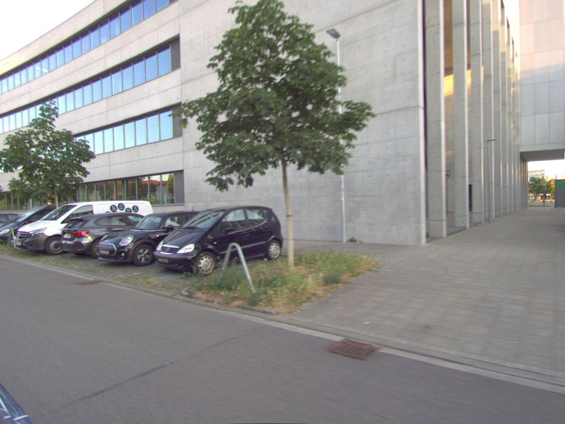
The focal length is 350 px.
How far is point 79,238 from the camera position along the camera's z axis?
1068 centimetres

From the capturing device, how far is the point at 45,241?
1193cm

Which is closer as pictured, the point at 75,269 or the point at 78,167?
the point at 75,269

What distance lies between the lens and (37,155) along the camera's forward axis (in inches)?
567

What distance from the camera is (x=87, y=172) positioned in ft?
51.4

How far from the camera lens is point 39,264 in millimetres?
10468

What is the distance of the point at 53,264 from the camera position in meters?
10.2

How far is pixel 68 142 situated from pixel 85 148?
123cm

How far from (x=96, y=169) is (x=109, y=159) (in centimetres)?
175

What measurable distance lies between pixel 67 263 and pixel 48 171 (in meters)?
6.14

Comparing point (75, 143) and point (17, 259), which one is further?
point (75, 143)

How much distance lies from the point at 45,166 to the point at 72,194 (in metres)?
1.70

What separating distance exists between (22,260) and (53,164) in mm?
4736

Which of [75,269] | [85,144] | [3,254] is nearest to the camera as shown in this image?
[75,269]

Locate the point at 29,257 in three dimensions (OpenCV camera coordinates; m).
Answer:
(-9.42, 1.58, 11.84)

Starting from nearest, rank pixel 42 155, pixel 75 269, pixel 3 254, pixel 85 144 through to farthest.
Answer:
pixel 75 269, pixel 3 254, pixel 42 155, pixel 85 144

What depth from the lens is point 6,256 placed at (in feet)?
40.8

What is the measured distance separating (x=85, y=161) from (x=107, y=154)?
7.92 meters

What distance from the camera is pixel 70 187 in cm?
1472

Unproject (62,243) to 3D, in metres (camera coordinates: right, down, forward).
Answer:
(-7.59, 1.00, 10.95)

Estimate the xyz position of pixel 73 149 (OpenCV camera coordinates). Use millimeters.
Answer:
(-9867, -2710, 14985)

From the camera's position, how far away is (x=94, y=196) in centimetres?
2634

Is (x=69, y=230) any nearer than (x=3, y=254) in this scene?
Yes
